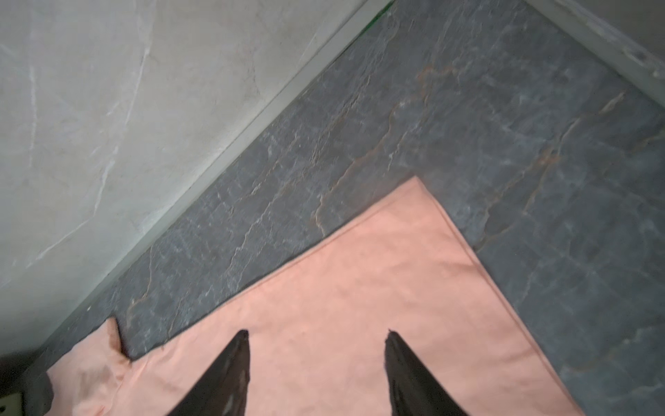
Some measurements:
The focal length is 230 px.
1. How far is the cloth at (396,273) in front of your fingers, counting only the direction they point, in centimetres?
About 7.8 cm.
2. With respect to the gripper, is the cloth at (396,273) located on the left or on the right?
Right.
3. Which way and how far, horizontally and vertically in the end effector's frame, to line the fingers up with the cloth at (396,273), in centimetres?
Right 6.3 cm; down 3.6 cm.
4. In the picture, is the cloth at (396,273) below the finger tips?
No.
